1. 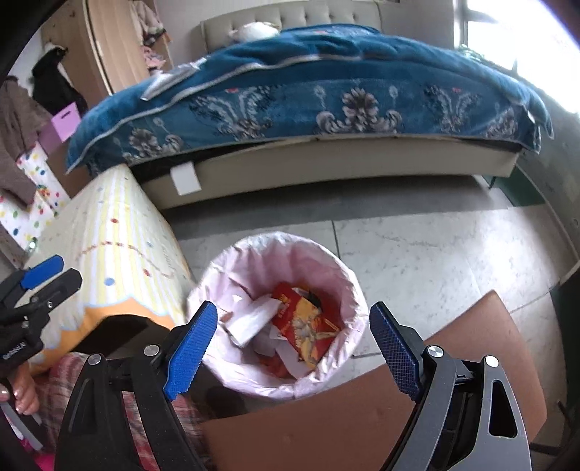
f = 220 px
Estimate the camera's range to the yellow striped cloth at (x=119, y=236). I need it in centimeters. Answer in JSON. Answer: {"estimate_cm": 28.1}
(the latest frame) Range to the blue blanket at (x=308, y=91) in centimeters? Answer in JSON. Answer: {"estimate_cm": 41.7}
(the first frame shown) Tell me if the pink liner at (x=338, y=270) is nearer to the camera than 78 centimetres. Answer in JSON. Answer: {"estimate": true}
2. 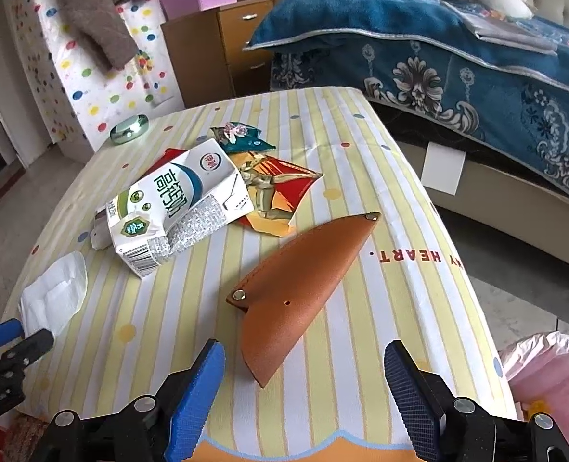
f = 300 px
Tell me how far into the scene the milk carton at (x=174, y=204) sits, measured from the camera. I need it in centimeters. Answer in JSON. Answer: {"estimate_cm": 20.4}
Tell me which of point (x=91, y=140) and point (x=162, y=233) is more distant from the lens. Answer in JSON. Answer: {"estimate": "point (x=91, y=140)"}
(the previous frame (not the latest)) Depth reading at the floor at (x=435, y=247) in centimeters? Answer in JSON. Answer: {"estimate_cm": 62.7}
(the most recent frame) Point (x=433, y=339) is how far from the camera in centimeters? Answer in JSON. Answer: {"estimate_cm": 14.3}
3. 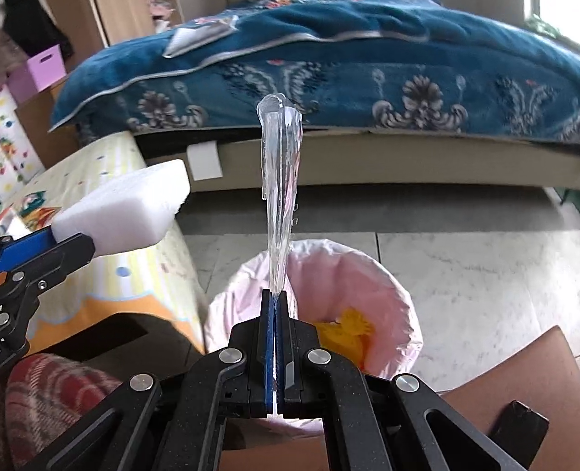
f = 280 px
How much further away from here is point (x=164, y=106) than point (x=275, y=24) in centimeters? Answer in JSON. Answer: {"estimate_cm": 12.8}
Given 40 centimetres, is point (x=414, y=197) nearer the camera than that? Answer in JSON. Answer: {"estimate": false}
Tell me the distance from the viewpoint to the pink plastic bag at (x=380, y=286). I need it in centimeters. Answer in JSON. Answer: {"estimate_cm": 37.6}
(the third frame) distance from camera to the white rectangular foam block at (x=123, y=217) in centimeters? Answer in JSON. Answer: {"estimate_cm": 12.0}
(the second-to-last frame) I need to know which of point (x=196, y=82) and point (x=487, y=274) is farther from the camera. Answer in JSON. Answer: {"estimate": "point (x=196, y=82)"}
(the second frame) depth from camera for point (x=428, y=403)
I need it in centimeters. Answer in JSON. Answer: {"estimate_cm": 6.6}
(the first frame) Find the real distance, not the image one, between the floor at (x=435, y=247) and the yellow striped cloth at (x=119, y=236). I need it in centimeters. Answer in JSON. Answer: {"estimate_cm": 82.1}
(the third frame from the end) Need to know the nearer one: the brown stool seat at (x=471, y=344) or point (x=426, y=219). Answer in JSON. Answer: {"estimate": "brown stool seat at (x=471, y=344)"}
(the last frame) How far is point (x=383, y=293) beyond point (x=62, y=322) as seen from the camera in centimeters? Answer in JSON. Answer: {"estimate_cm": 17.4}
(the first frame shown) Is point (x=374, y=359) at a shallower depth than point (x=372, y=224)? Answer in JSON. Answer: {"estimate": true}
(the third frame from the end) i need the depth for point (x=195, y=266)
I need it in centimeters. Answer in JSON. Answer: {"estimate_cm": 70.7}
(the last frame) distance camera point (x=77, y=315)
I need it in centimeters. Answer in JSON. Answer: {"estimate_cm": 20.3}
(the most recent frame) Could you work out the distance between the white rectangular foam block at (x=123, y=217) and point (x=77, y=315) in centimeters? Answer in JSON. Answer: {"estimate_cm": 16.8}
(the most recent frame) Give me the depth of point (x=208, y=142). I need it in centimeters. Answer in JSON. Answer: {"estimate_cm": 63.6}
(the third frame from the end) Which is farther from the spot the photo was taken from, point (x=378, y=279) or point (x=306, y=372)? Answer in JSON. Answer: {"estimate": "point (x=378, y=279)"}
